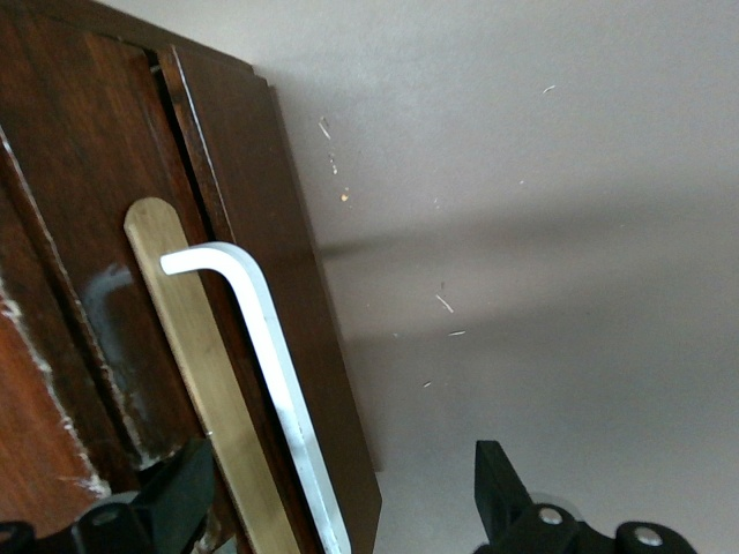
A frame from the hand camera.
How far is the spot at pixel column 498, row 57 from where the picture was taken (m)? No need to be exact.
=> approximately 0.26 metres
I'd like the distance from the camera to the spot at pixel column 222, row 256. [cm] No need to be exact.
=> approximately 15 centimetres
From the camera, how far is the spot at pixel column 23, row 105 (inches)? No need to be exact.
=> approximately 5 inches
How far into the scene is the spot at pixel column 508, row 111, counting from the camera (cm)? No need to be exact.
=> approximately 27 centimetres
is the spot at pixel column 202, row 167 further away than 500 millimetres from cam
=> nope
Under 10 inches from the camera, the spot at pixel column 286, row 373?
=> yep
